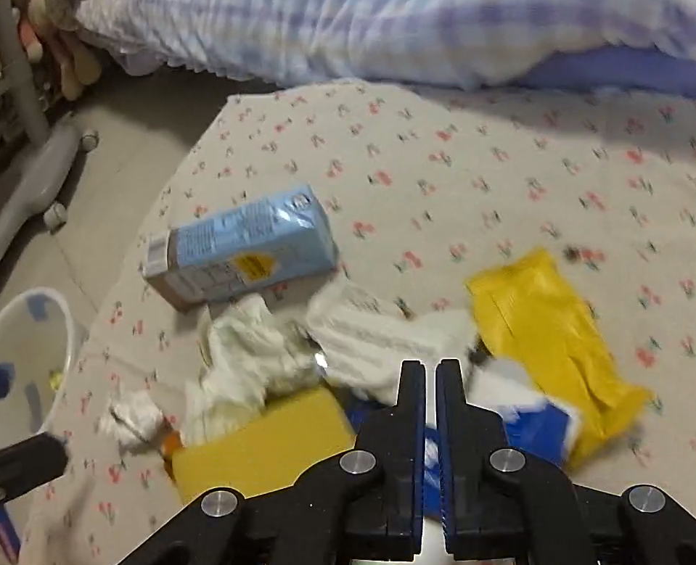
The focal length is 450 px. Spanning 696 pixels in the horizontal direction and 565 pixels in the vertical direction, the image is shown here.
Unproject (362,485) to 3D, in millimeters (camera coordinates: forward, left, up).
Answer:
(74, -1, -36)

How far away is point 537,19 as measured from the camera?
0.249 metres

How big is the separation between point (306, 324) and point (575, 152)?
0.732ft

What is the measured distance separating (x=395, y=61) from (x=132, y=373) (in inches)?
13.09

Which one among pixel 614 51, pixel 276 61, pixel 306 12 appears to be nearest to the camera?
pixel 614 51

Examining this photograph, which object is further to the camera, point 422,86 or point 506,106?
point 422,86

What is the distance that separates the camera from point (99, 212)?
0.960m

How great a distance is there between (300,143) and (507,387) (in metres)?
0.265

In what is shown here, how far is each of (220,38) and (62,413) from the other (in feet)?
1.750

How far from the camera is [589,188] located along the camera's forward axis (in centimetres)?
26.5

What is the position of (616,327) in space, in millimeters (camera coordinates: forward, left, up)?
(216, -148, -27)

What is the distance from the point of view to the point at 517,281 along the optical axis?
234 millimetres

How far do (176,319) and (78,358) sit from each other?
12.2 centimetres

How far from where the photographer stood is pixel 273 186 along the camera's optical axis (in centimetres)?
34.6

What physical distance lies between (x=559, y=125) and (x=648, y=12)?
11.7 cm

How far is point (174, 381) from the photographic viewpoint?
27.4cm

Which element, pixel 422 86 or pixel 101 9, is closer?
pixel 422 86

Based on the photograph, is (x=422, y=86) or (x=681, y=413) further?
(x=422, y=86)

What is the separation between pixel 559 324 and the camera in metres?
0.216

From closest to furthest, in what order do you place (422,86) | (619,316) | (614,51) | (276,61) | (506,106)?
1. (619,316)
2. (614,51)
3. (506,106)
4. (422,86)
5. (276,61)

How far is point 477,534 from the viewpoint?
0.063 metres

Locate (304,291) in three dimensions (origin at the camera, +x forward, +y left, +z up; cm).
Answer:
(28.6, 2.8, -0.6)

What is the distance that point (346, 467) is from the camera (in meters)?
0.078
